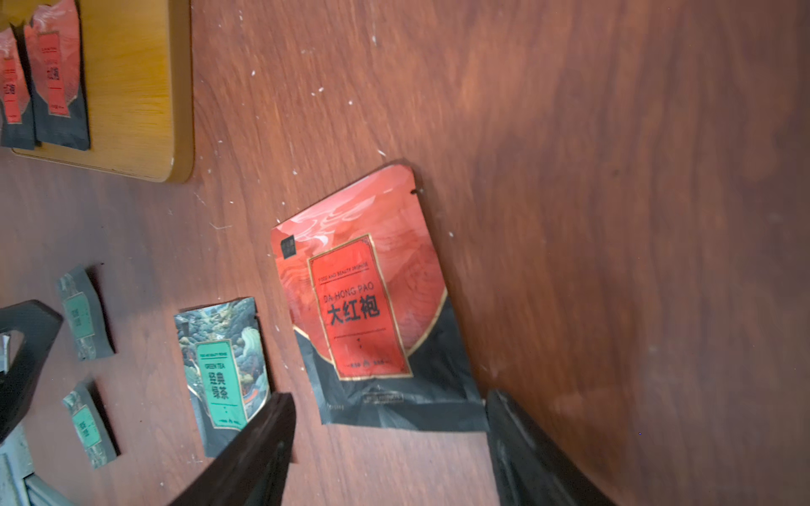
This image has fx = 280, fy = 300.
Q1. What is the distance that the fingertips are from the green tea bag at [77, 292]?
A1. Distance is 322 mm.

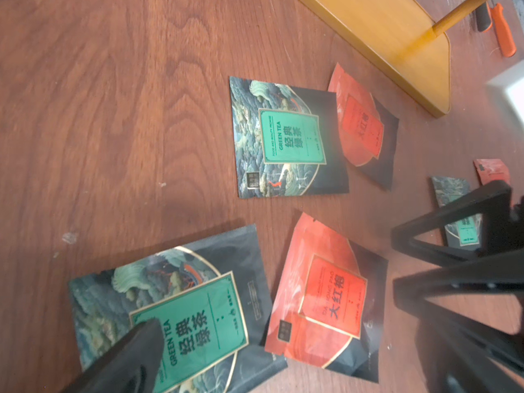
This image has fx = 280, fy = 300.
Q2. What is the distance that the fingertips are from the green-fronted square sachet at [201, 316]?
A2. Distance is 70 mm.

